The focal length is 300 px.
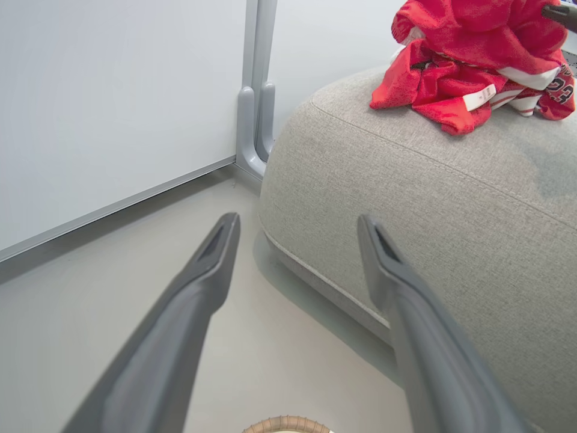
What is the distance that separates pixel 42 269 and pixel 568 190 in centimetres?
72.2

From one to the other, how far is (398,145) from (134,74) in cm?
39.5

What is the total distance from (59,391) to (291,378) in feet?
1.001

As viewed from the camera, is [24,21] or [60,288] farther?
[60,288]

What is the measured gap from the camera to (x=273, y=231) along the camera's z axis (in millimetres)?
453

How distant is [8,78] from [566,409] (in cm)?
70.8

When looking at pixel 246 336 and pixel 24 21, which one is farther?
pixel 246 336

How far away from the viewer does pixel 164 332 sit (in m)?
0.063

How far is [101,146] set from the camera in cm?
44.8

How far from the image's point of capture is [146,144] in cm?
50.8

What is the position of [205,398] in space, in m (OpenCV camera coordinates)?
(-0.110, 0.242, 0.390)

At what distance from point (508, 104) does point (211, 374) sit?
1.771 ft

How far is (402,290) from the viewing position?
0.077m

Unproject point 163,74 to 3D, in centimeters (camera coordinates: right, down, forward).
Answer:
(-20.3, -23.1, 46.3)

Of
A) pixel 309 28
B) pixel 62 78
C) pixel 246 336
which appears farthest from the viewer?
pixel 309 28

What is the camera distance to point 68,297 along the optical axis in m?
0.455

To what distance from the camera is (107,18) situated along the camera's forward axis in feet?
1.183

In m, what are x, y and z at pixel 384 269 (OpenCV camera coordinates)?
(0.028, 0.015, 0.084)

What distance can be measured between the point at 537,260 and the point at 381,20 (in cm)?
91.4

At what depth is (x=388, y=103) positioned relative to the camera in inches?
12.75

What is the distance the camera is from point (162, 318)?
0.215 ft

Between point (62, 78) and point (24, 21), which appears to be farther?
point (62, 78)

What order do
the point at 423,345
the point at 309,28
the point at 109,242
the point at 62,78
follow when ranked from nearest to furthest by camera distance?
the point at 423,345 < the point at 62,78 < the point at 109,242 < the point at 309,28
